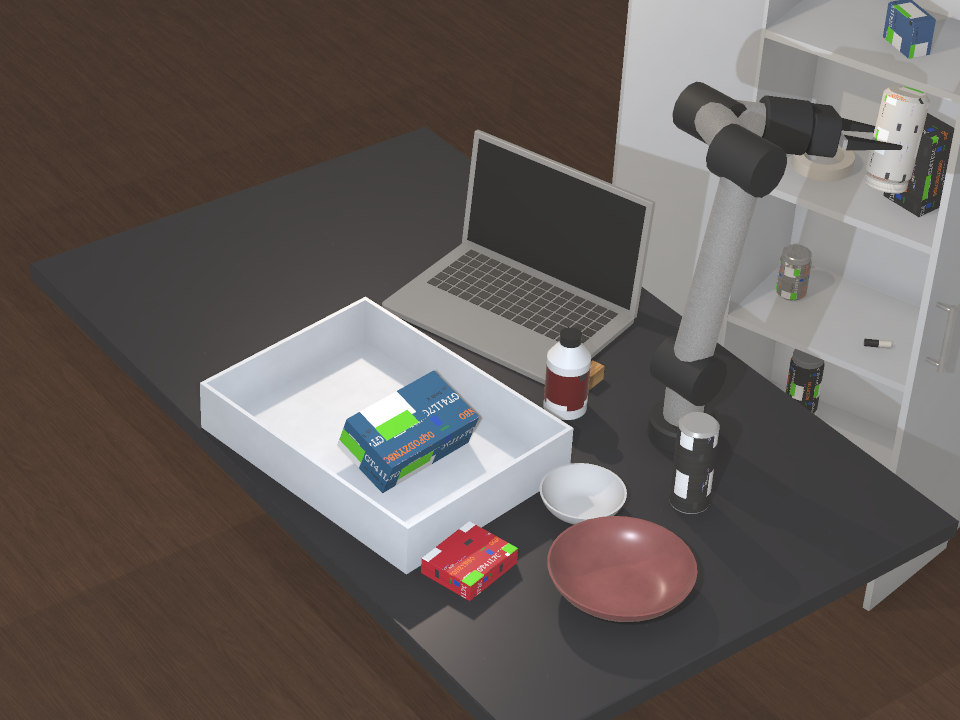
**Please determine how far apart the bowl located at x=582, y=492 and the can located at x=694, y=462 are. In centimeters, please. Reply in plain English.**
The direct distance between the bowl located at x=582, y=492 and the can located at x=694, y=462 works out to 16 cm.

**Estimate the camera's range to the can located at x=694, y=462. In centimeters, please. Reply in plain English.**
Relative to the camera, the can located at x=694, y=462 sits at a depth of 297 cm.

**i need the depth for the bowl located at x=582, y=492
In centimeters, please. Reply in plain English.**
The distance between the lens and the bowl located at x=582, y=492 is 304 cm.

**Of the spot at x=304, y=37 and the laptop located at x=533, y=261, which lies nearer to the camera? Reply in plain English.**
For the spot at x=304, y=37 versus the laptop located at x=533, y=261, closer to the camera is the laptop located at x=533, y=261.

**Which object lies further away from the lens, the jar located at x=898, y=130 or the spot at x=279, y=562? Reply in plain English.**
Of the jar located at x=898, y=130 and the spot at x=279, y=562, the more remote from the camera is the spot at x=279, y=562.

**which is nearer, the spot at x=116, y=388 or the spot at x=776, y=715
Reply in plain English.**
From the camera's viewpoint, the closer of the spot at x=116, y=388 and the spot at x=776, y=715 is the spot at x=776, y=715.

